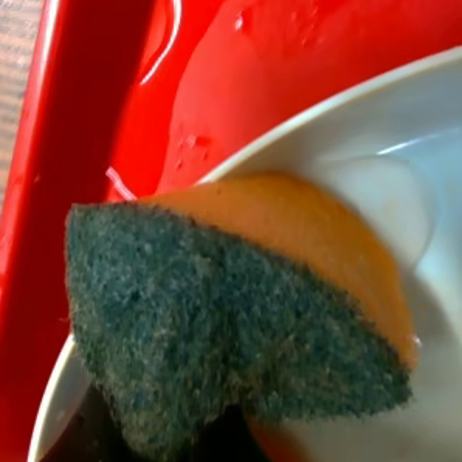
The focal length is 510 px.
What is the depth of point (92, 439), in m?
0.061
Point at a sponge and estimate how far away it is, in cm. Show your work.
Position in the image: (239, 304)
Edges: (207, 185), (265, 421)
Size in pixels = √((265 − 207)² + (421 − 185)²) = 243 px
Physical size ≈ 3.4 cm
Distance from the camera = focal length × physical size ÷ size in pixels = 510 × 3.4 ÷ 243 = 7.1 cm
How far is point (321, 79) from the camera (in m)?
0.089
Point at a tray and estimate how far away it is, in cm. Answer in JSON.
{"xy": [225, 13], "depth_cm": 9.1}
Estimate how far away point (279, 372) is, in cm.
6.8
